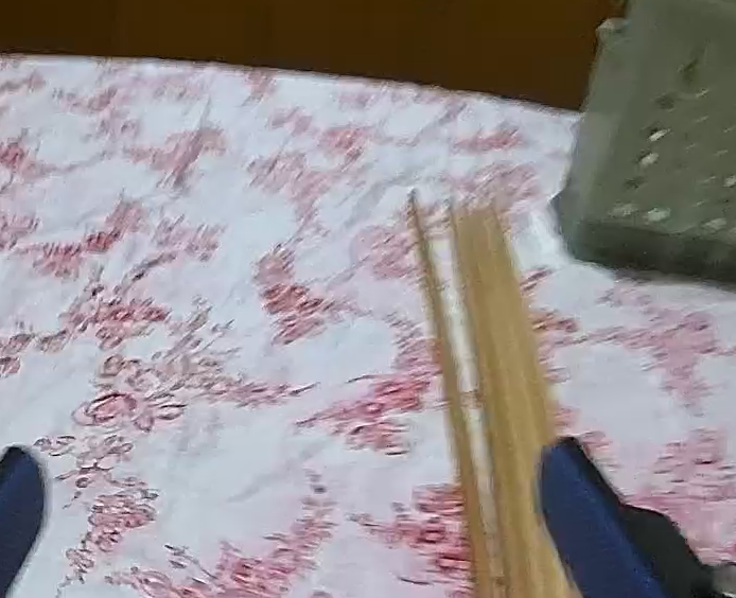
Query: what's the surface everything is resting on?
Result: a white cloth with a pink and red floral print
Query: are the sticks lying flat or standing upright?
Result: they're lying flat.
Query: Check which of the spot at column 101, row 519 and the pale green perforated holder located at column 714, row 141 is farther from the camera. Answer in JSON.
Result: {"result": "pale green perforated holder located at column 714, row 141"}
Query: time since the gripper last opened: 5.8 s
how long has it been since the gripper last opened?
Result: 5.8 s
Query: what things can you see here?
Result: thin wooden sticks, a greenish-grey holder with holes, a floral cloth and blue gripper tips
